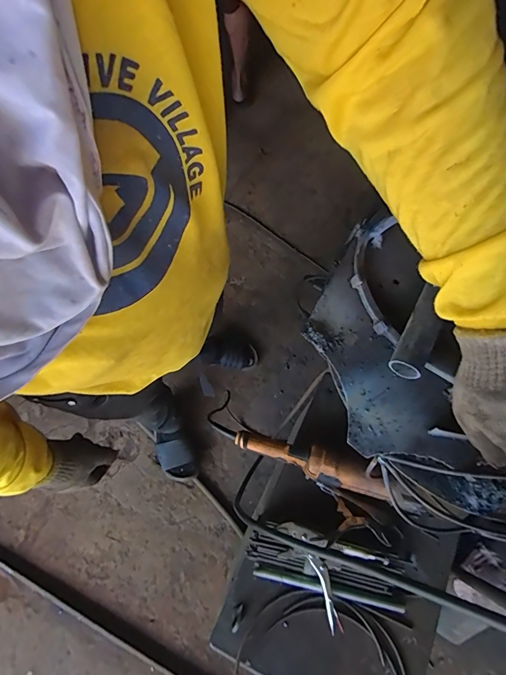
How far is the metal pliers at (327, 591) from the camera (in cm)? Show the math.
Opposite edges: (309, 556), (334, 634)
Real size parallel to the image plane ≈ 13.0 cm
Apparent size = √((334 − 309)² + (634 − 556)²) = 82 px
Focal length ≈ 380 px
Distance = focal length × real size / apparent size = 380 × 13.0 / 82 = 60.2 cm
